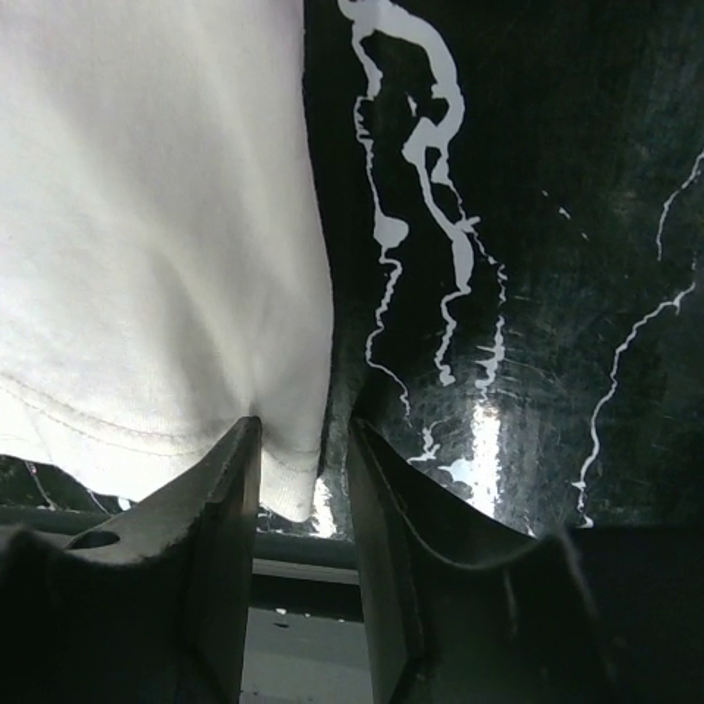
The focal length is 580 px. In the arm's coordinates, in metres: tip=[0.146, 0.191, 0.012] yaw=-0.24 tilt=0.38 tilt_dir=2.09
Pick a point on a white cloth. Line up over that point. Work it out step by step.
White cloth: pixel (82, 267)
Spot straight below the gripper: (302, 430)
Gap right in the image ≈ -0.050 m
Gap up in the image ≈ 0.043 m
Image right, in the arm's axes = (cos(yaw), sin(yaw)) = (cos(-0.24), sin(-0.24)) = (0.971, -0.238)
Image up, in the arm's axes = (-sin(yaw), cos(yaw)) = (0.238, 0.971)
Move = gap right × image right + gap up × image up = -0.050 × (0.971, -0.238) + 0.043 × (0.238, 0.971) = (-0.038, 0.054) m
New position = tip + move = (0.146, 0.191) + (-0.038, 0.054) = (0.108, 0.245) m
Length of the move = √((-0.038)² + 0.054²) = 0.066 m
Lined up already (within 0.02 m)? 0.066 ≥ 0.02, so no
